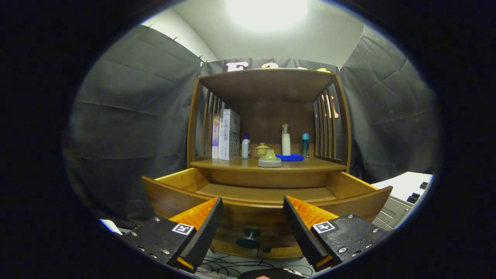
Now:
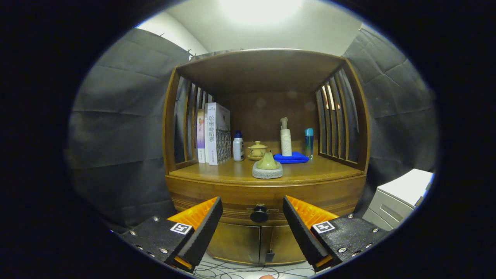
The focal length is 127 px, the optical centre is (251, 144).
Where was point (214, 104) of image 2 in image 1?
[228, 110]
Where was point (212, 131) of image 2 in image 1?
[226, 132]
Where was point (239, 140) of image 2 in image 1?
[247, 141]
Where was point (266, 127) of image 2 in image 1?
[270, 131]
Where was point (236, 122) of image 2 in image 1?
[245, 126]
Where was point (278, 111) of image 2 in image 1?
[281, 118]
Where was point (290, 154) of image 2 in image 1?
[288, 154]
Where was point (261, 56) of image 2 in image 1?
[268, 74]
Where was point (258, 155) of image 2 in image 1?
[262, 154]
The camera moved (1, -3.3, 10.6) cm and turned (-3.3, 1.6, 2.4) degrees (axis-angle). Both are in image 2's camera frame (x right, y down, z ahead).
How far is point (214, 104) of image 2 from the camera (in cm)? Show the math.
Same point in image 1: (228, 110)
Lens distortion: too large to triangulate
Depth by eye: about 42.1 cm
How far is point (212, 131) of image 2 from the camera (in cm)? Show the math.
Same point in image 1: (226, 132)
Lens distortion: small
With the camera's turn undone = (226, 132) rotated by (3.3, -1.6, -2.4) degrees = (221, 126)
Disparity in x = 221 - 212 = 9 px, too small to triangulate
Depth by eye: about 42.4 cm
